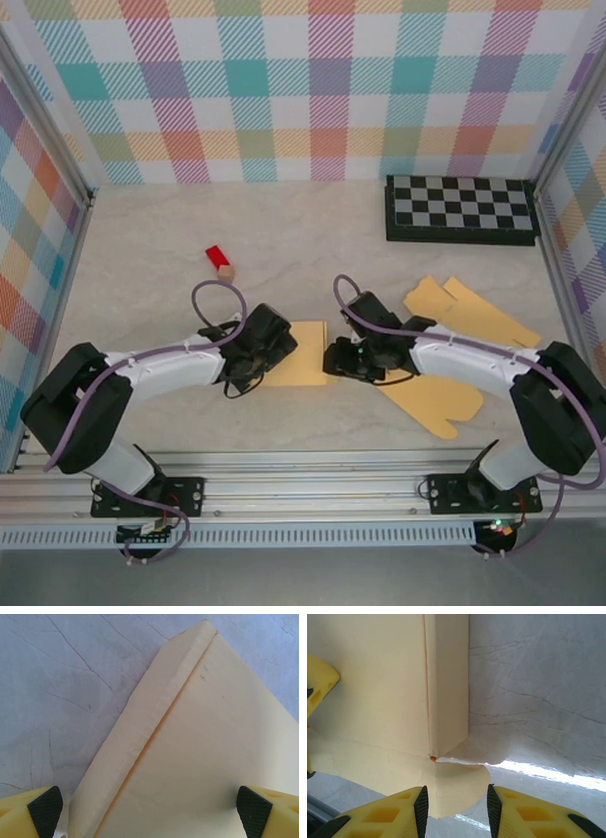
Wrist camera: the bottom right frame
### How far are the fingers' ends from the folded strip at (447, 684) in cm?
6.1cm

